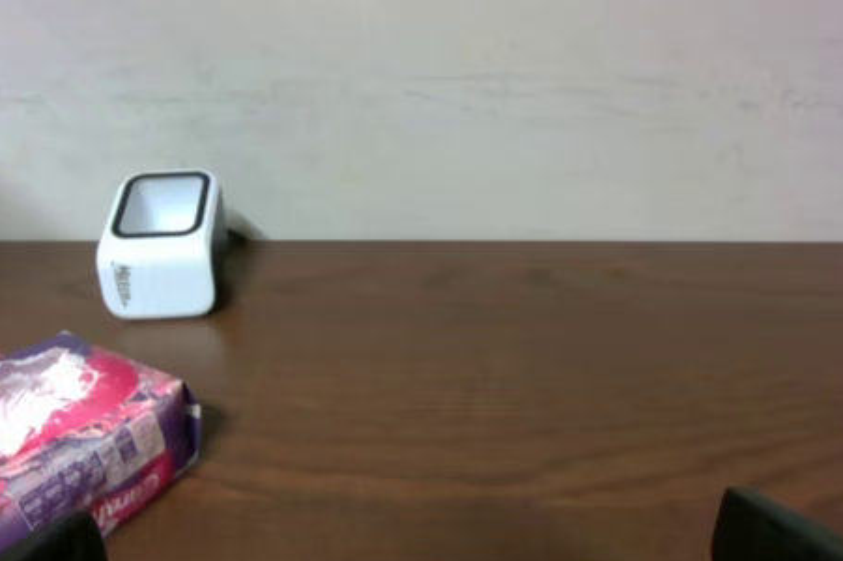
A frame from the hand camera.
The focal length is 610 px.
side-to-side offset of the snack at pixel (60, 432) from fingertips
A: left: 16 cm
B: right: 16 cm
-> A
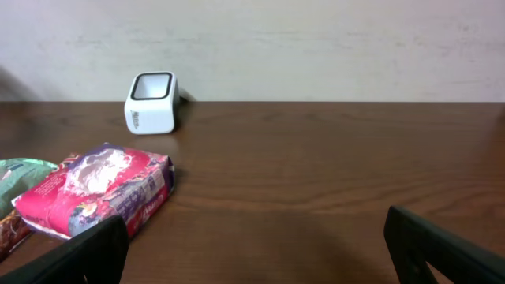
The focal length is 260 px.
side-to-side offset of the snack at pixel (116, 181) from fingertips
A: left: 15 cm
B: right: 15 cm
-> A
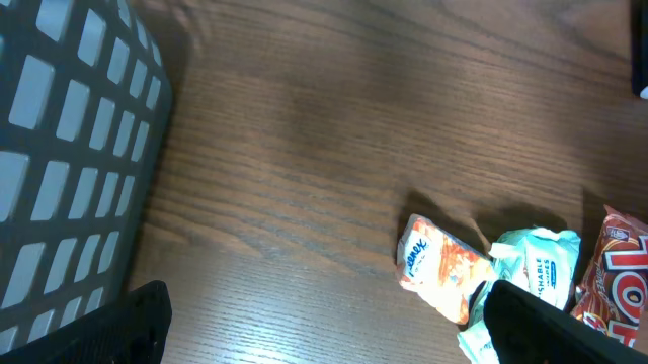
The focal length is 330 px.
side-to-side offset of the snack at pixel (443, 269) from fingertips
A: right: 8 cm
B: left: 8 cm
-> A
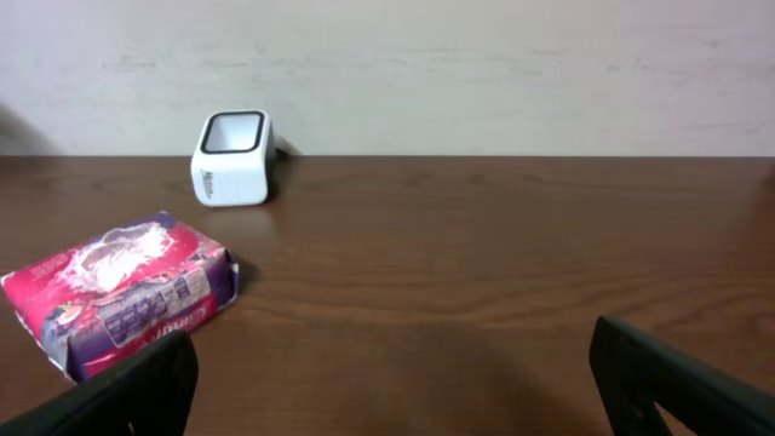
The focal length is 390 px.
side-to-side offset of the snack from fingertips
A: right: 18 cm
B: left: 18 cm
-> B
